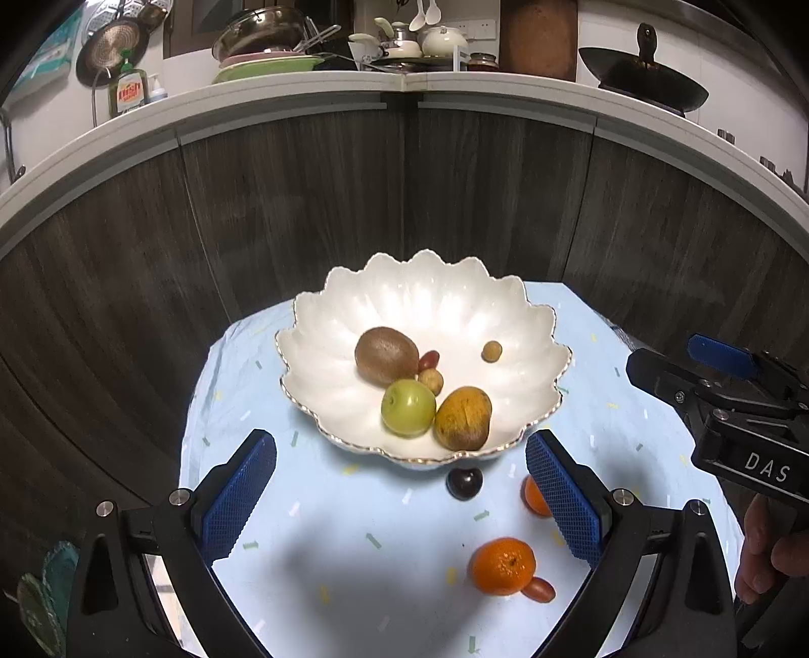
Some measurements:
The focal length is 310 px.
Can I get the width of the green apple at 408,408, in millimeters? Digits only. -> 47
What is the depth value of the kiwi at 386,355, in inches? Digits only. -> 11
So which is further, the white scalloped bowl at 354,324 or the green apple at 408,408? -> white scalloped bowl
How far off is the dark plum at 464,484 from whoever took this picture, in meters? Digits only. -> 0.23
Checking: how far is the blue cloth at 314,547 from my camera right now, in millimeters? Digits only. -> 200
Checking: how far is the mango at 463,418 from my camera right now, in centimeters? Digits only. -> 24
